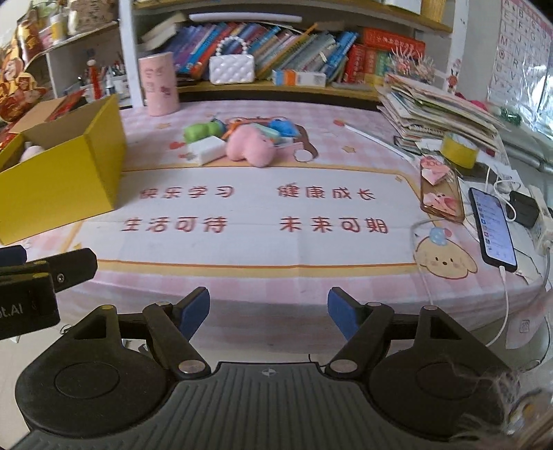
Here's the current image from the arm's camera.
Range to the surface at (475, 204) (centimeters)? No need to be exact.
32
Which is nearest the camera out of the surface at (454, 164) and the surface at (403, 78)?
surface at (454, 164)
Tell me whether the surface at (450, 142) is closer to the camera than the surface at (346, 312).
No.
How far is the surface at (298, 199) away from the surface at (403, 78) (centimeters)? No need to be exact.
50
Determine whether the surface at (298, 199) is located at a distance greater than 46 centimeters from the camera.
No.
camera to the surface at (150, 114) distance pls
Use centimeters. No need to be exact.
58
